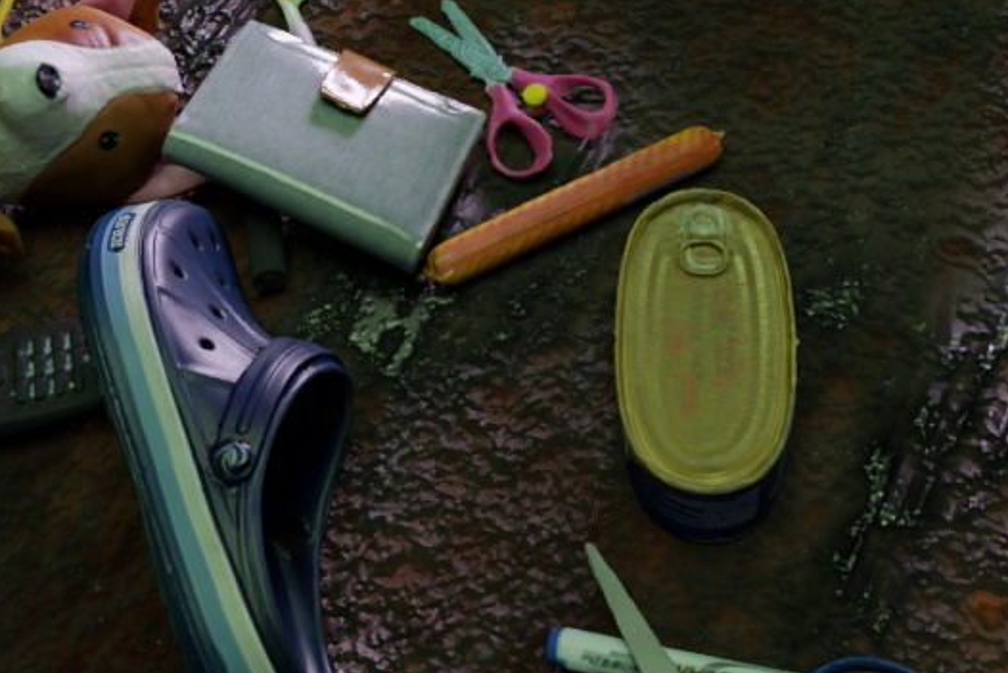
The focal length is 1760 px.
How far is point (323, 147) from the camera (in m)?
0.818
